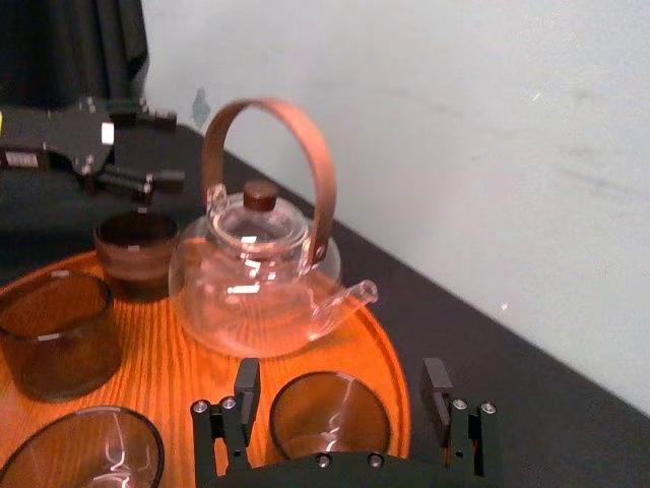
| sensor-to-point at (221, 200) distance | 0.328 meters |
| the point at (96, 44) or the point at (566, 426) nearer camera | the point at (566, 426) |
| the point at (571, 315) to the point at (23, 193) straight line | 0.628 meters |
